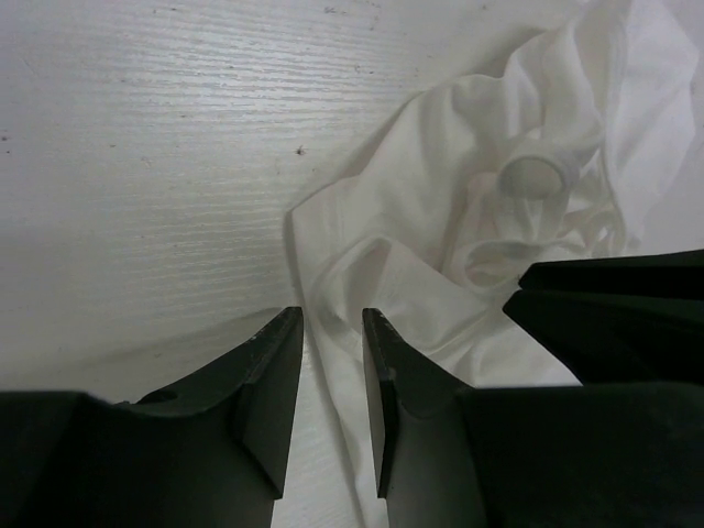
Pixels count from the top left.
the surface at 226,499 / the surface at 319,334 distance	10 centimetres
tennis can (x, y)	Tennis can not found
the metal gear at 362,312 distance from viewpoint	Metal gear not visible
